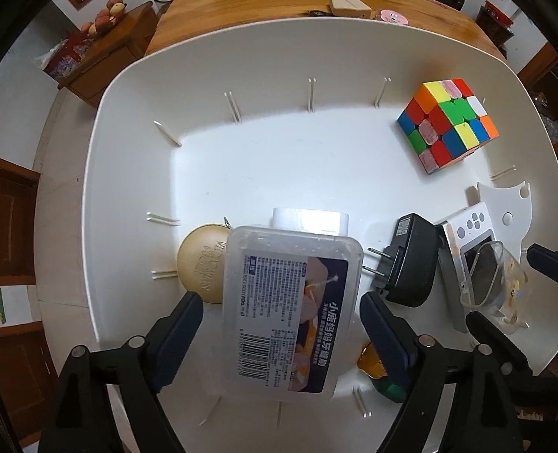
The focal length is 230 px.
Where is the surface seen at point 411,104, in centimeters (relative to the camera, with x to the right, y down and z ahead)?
(9.7, -9.1, 12.9)

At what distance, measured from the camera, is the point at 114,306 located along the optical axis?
0.272 ft

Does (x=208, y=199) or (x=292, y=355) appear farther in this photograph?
(x=208, y=199)

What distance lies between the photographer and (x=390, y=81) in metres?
0.131

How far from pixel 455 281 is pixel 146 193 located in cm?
21.8

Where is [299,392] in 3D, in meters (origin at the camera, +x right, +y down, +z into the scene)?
(0.010, 0.080, 0.088)

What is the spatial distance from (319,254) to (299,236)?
1.1cm

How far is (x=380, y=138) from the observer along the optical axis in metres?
0.157

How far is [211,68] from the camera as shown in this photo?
0.109m

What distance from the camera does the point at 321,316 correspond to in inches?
3.45

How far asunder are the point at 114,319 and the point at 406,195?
0.199 meters

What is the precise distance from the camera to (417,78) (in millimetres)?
124

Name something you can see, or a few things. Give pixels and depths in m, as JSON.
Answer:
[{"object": "white block", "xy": [312, 221], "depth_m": 0.128}, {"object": "white tray", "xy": [241, 79], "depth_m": 0.124}, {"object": "round gold tin", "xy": [201, 264], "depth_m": 0.136}, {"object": "printed label", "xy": [290, 312], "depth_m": 0.088}]

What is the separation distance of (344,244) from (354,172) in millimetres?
86

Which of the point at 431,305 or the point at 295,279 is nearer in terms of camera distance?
the point at 295,279

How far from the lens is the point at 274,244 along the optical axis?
0.294 feet

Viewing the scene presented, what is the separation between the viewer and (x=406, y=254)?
124 mm
